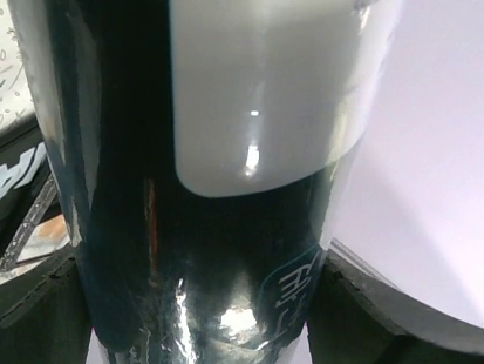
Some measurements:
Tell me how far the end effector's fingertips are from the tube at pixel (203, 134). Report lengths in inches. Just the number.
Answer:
3.4
